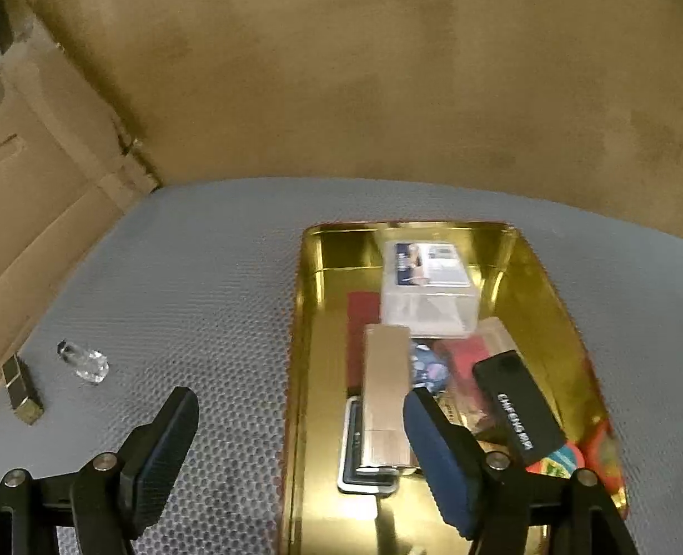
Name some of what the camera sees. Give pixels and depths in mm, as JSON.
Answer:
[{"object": "beige box", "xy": [385, 369], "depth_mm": 175}, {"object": "gold lipstick tube", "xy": [21, 389], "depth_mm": 175}, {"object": "grey mat", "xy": [203, 314], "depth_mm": 263}, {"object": "gold tin", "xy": [543, 283], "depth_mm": 210}]

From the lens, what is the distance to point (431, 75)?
11.98 inches

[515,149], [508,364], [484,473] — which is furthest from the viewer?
[515,149]

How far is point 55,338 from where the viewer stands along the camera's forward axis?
24.3cm

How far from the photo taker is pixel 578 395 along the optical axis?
0.532 feet

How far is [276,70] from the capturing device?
1.025ft

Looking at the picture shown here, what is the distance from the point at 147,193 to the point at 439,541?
0.53 metres

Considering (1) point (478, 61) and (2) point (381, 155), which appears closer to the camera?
(1) point (478, 61)

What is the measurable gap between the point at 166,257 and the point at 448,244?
0.894 feet

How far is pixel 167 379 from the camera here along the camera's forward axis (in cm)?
21.7

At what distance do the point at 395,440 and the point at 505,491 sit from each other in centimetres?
9.1

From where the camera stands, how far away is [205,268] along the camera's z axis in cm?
30.3

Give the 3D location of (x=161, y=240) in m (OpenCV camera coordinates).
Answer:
(-0.201, -0.044, 0.343)

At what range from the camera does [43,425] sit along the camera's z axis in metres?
0.18

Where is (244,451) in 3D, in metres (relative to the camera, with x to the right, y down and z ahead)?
(-0.057, 0.106, 0.180)

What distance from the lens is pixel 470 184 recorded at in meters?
0.40

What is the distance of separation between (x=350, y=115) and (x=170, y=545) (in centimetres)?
41.6

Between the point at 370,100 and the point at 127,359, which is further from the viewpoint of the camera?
the point at 370,100
